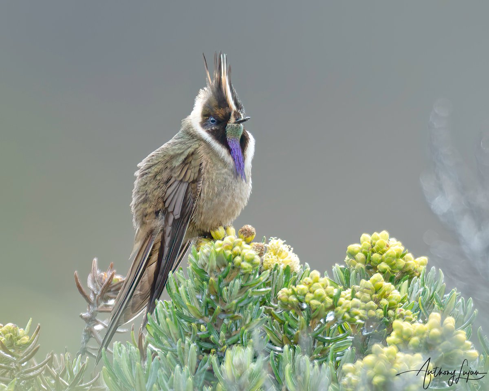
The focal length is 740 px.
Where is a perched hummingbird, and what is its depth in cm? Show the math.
Location: (187, 192)
Edges: (97, 361), (226, 60)
Apparent size = sqrt((226 - 97)**2 + (361 - 60)**2) = 327 px
True size ~ 12.2 cm
Distance = focal length * true size / apparent size = 740 * 12.2 / 327 = 27.6 cm
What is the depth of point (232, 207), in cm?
27.8
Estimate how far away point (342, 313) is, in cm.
14.2
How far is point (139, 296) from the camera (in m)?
0.23
